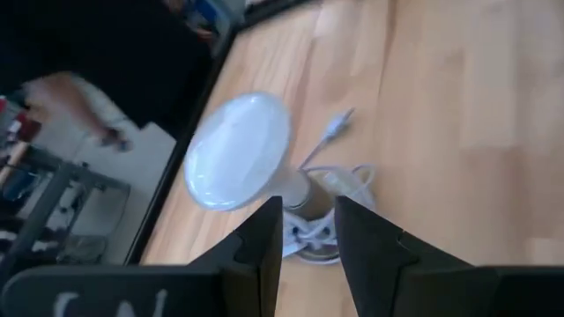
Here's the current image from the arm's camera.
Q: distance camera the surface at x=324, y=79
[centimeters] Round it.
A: About 45 centimeters from the camera.
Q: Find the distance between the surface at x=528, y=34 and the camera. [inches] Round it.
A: 12 inches, roughly.
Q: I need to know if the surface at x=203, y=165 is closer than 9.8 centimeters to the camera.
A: No
